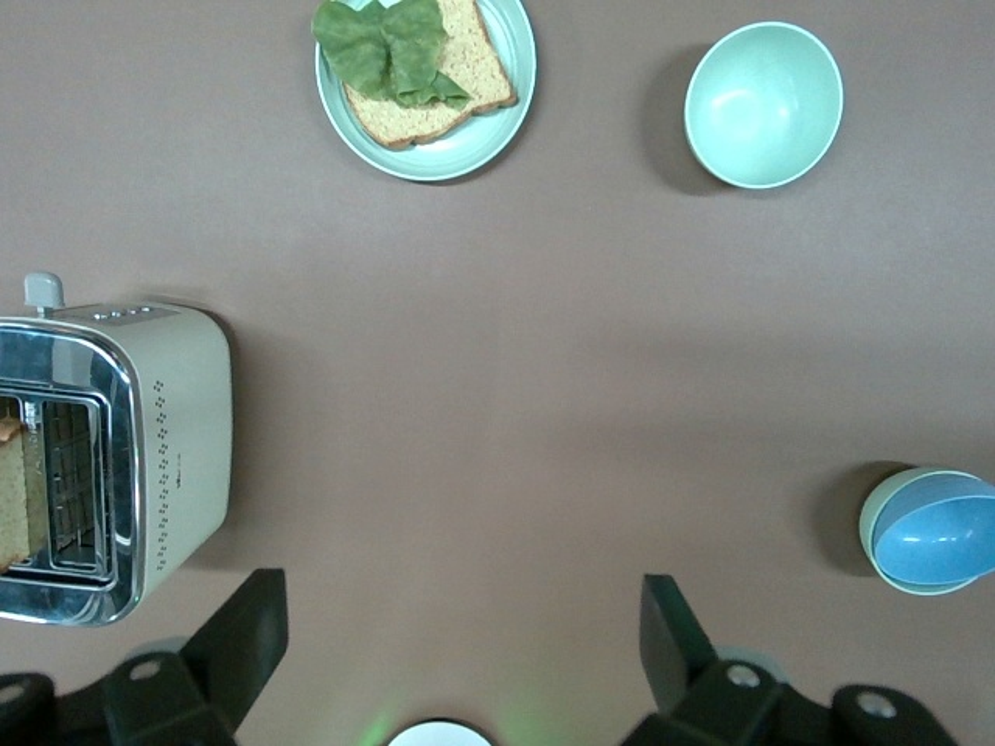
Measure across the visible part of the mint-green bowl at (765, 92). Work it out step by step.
Real size ≈ 13.4 cm
Edge pixels: (695, 71), (833, 139)
Apparent size = √((833 - 695)² + (139 - 71)²) = 154 px
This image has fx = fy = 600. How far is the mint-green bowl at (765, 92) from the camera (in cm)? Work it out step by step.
Distance from the camera = focal length × real size / apparent size = 600 × 13.4 / 154 = 52.2 cm
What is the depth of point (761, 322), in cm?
60.6
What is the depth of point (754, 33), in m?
0.513
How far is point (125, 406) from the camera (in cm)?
44.8
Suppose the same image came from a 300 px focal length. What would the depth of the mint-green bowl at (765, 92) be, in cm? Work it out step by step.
Distance from the camera = focal length × real size / apparent size = 300 × 13.4 / 154 = 26.1 cm
